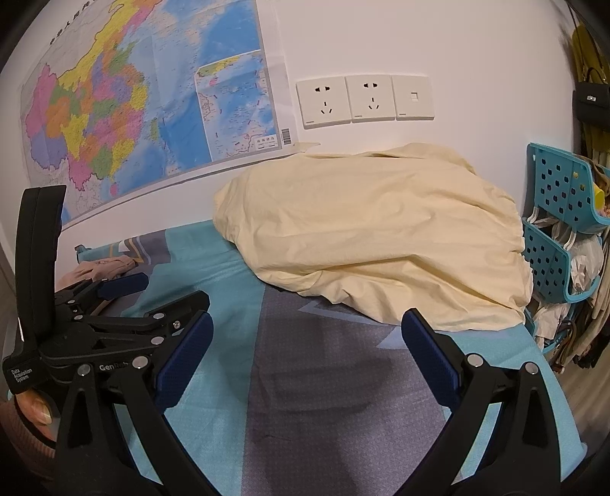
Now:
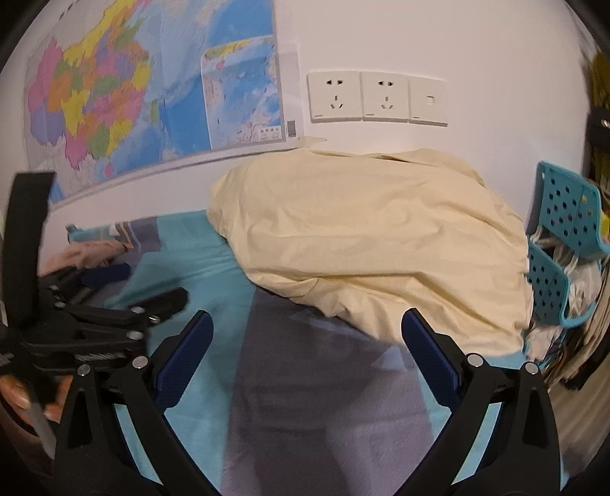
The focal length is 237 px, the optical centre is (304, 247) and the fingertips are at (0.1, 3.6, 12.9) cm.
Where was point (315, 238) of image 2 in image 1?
[315, 234]
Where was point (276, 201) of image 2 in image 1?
[277, 204]
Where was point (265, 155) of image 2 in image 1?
[264, 163]
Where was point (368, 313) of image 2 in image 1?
[370, 297]
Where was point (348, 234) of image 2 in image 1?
[345, 228]
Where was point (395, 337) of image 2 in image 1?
[397, 318]
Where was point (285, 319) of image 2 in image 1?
[295, 311]
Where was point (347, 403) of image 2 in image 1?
[357, 382]
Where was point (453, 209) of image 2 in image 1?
[444, 196]
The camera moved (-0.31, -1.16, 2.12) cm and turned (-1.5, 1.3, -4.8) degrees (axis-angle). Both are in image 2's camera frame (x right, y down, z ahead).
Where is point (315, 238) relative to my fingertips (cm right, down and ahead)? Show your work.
Match in image 1: (315, 234)
Lens distortion: small
Corrected for the turn = (315, 234) rotated by (1.5, -1.3, 4.8) degrees = (311, 229)
Shift in y = 229 − 238 = -9 px, too small to triangulate
Depth ≈ 25.3 cm
Right of the camera = (x − centre x) × depth ÷ focal length = (315 − 304) × 25.3 ÷ 237 = 1.2 cm
Down from the camera = (y − centre y) × depth ÷ focal length = (238 − 247) × 25.3 ÷ 237 = -1.0 cm
Offset = (right, down, depth) − fingertips = (1.2, -1.0, 25.3) − (0.1, 3.6, 12.9) = (1.1, -4.6, 12.4) cm
Between the fingers? no
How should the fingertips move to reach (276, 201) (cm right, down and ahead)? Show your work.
Match in image 1: (277, 204)
Lens distortion: small
Corrected for the turn = (277, 204) rotated by (1.5, -1.3, 4.8) degrees = (275, 195)
Shift in y = 195 − 201 = -6 px, too small to triangulate
Depth ≈ 29.0 cm
Right of the camera ≈ -3.6 cm
Down from the camera ≈ -5.8 cm
Offset = (right, down, depth) − fingertips = (-3.6, -5.8, 29.0) − (0.1, 3.6, 12.9) = (-3.7, -9.4, 16.1) cm
Between the fingers? no
